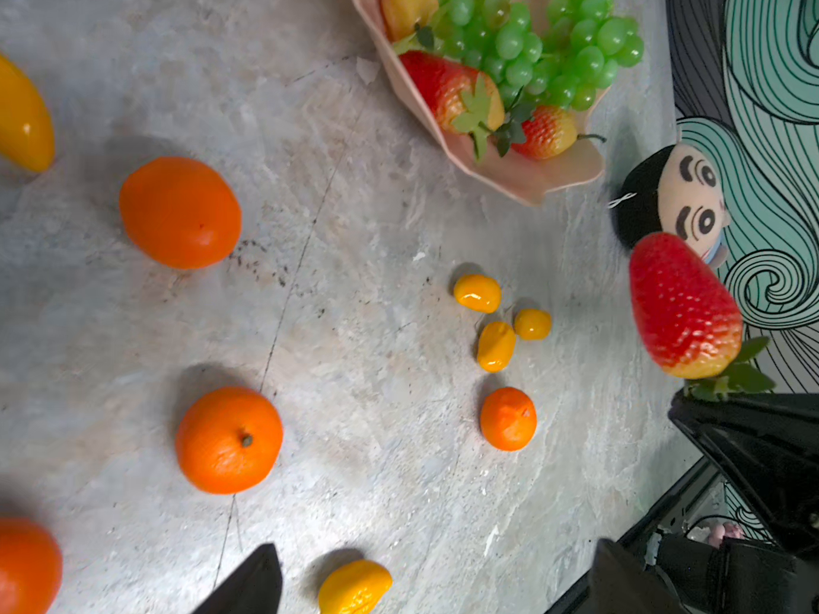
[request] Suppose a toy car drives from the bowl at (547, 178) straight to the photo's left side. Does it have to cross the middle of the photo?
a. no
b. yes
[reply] b.
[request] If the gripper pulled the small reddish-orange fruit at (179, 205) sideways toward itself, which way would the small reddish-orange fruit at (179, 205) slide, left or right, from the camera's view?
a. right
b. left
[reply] a.
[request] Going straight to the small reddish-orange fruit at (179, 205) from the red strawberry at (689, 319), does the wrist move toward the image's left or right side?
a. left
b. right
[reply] a.
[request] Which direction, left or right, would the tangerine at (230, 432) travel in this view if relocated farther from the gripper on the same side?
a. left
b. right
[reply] a.
